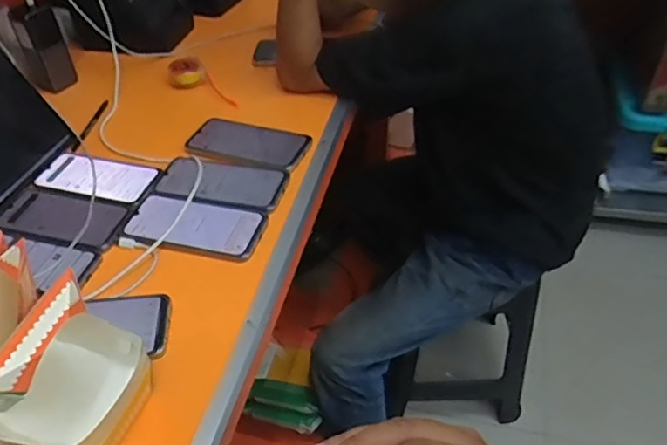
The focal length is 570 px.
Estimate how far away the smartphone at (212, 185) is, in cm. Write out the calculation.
Edges: (164, 173), (281, 193)
Real size across the view ≈ 15.7 cm
Apparent size = √((281 − 164)² + (193 − 173)²) = 119 px
Depth = focal length × real size / apparent size = 570 × 15.7 / 119 = 75.2 cm
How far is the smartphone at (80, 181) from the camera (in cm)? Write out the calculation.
Edges: (44, 169), (148, 188)
Real size across the view ≈ 14.6 cm
Apparent size = √((148 − 44)² + (188 − 169)²) = 106 px
Depth = focal length × real size / apparent size = 570 × 14.6 / 106 = 78.5 cm
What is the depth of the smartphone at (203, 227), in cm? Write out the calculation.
Edges: (132, 217), (258, 238)
Real size across the view ≈ 15.8 cm
Apparent size = √((258 − 132)² + (238 − 217)²) = 128 px
Depth = focal length × real size / apparent size = 570 × 15.8 / 128 = 70.4 cm
